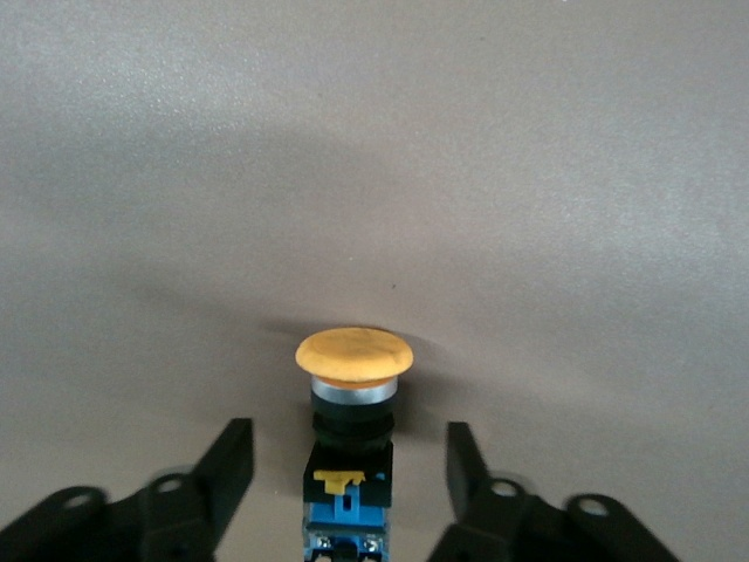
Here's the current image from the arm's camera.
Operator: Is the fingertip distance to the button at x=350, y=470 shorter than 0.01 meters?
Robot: No.
